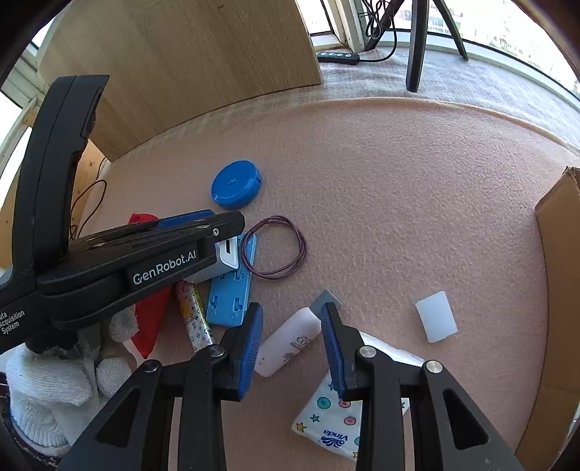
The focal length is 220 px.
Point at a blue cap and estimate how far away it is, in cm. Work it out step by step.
Position in the image: (236, 185)
Opposite edges: (217, 203), (255, 166)
Size in pixels = √((255 − 217)² + (203 − 166)²) = 53 px
True size ≈ 4.8 cm
Depth = focal length × true size / size in pixels = 220 × 4.8 / 53 = 19.9 cm
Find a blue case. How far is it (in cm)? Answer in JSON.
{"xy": [230, 288], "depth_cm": 16.8}
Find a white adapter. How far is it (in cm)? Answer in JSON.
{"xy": [226, 249], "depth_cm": 16.1}
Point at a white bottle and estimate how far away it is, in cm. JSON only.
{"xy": [297, 332], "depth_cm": 13.0}
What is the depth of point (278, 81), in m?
0.230
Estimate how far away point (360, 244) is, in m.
0.152
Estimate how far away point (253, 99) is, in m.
0.258
